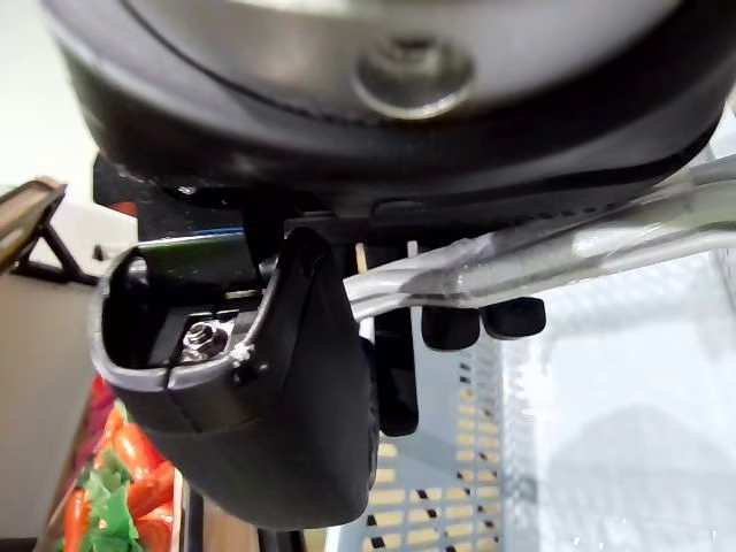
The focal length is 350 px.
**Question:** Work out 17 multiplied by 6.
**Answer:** 17 multiplied by 6 is 102.

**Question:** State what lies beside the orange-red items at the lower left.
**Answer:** Green leafy-looking pieces lie beside the orange-red items.

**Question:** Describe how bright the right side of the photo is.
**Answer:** The right side is very bright and looks washed out.

**Question:** Quick one: the spot at x=576, y=247 or point x=667, y=304, which is farther out from the camera?
**Answer:** point x=667, y=304

**Question:** Let me know whether point x=350, y=375 is farther from the camera than 20cm.
**Answer:** no

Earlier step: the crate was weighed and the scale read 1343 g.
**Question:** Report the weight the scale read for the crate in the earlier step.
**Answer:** The scale read 1343 g for the crate.

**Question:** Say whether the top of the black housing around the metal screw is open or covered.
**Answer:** The top of the black housing is open, leaving the screw exposed.

